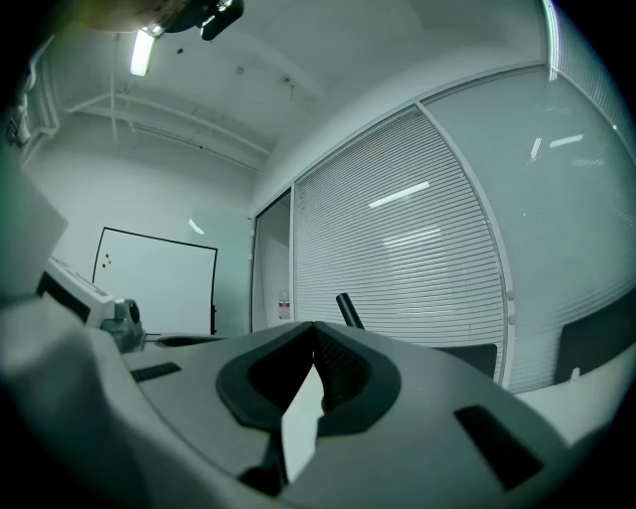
deeper of the point at (202,237) and the point at (290,236) = the point at (202,237)
lamp position in the image = (348,311)
depth reading for the point at (431,142) = 0.60 m
